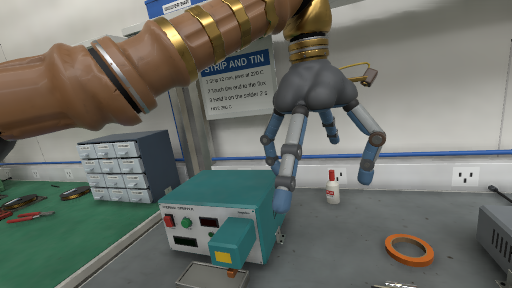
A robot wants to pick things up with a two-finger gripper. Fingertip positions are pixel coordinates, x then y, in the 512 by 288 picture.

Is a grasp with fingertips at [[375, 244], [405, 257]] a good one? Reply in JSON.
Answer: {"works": false, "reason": "finger_hits_object"}

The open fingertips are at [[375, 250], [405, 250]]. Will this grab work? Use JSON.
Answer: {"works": true}

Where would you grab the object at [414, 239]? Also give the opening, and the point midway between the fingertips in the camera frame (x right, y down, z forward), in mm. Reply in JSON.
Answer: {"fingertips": [[379, 243], [399, 248]], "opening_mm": 36, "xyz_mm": [291, 223, 481]}

